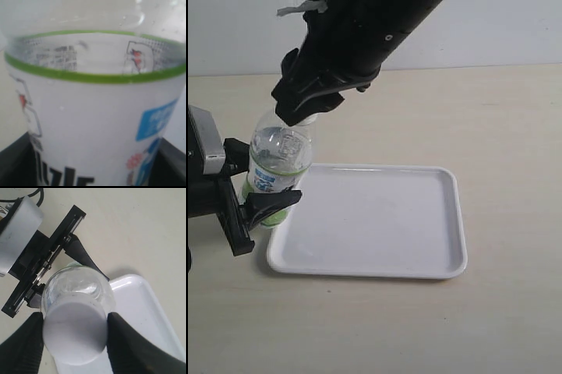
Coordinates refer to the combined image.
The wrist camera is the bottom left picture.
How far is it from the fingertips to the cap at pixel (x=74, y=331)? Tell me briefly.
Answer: From the fingertips, the distance to the cap at pixel (x=74, y=331) comes to 0.9 inches.
